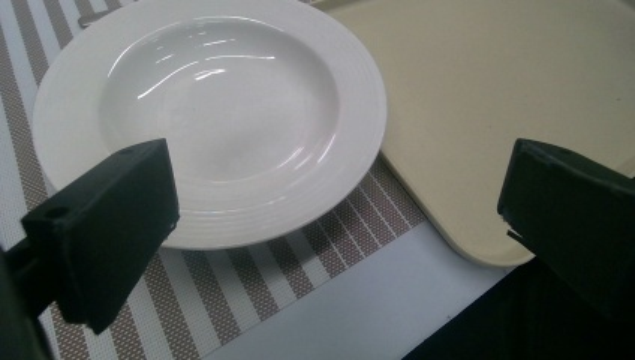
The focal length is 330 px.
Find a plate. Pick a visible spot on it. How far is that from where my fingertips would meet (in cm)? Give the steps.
Where the fingertips would meet: at (332, 166), depth ≈ 10.8 cm
Plate: at (208, 119), depth ≈ 22.7 cm
Ahead = object depth − fingertip depth = 22.7 − 10.8 = 11.9 cm
Right of the fingertips ≈ -8.1 cm
Down from the fingertips ≈ -3.8 cm
Straight-line distance = √(ahead² + right² + down²) = √(11.9² + (-8.1)² + (-3.8)²) = 14.9 cm
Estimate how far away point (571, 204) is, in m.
0.07
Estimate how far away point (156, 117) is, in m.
0.22
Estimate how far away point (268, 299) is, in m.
0.18
